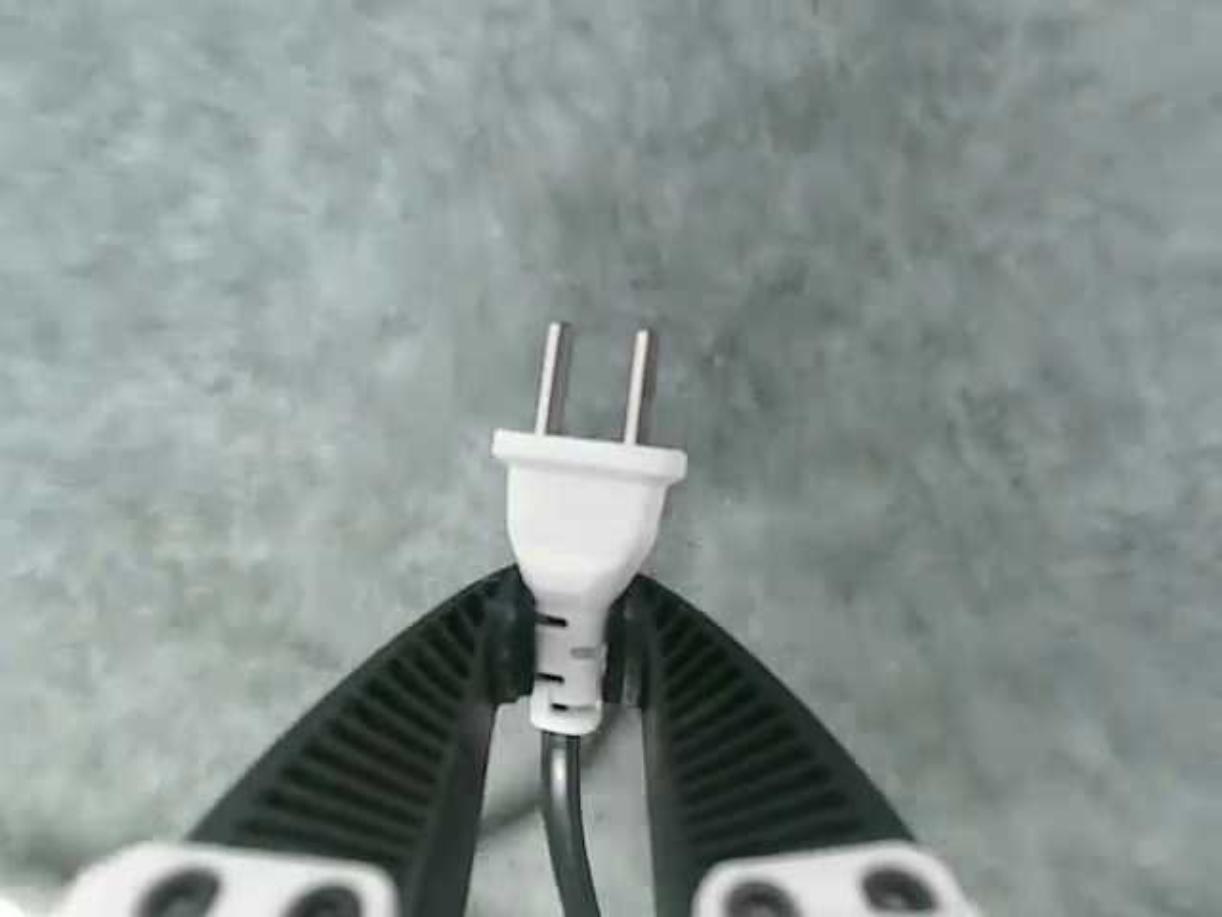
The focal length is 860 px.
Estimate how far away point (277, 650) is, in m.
0.16
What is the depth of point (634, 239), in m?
0.14
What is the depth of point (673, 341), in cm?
13.7
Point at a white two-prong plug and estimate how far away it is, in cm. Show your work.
Position in the image: (583, 501)
Edges: (509, 538), (662, 514)
Size in the image = √((662 - 509)² + (538 - 514)²) = 155 px
Physical size ≈ 2.1 cm
Depth = focal length × physical size / size in the image = 860 × 2.1 / 155 = 11.7 cm
